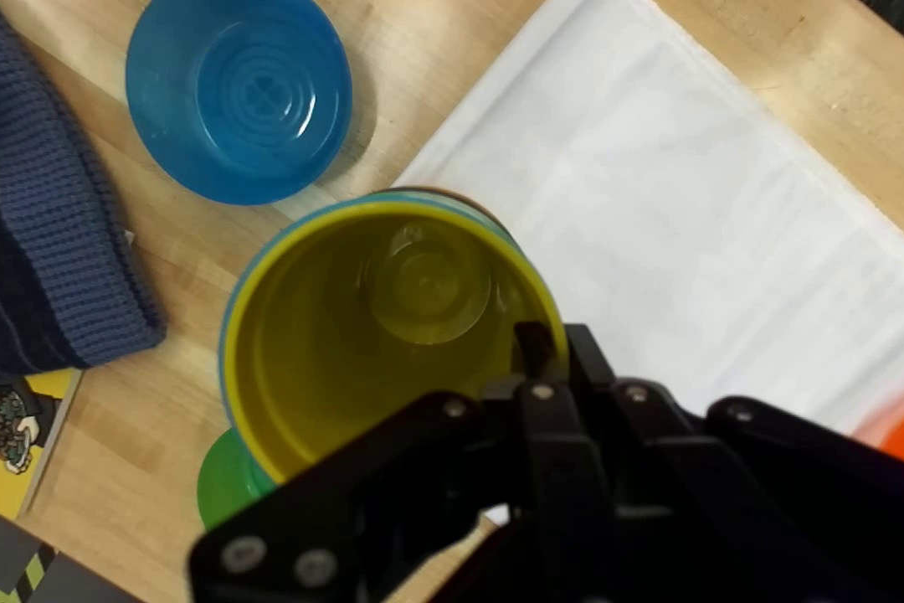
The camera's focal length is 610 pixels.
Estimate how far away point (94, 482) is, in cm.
44.5
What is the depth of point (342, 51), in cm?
32.7
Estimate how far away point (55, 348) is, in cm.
38.2
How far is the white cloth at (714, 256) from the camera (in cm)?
38.5
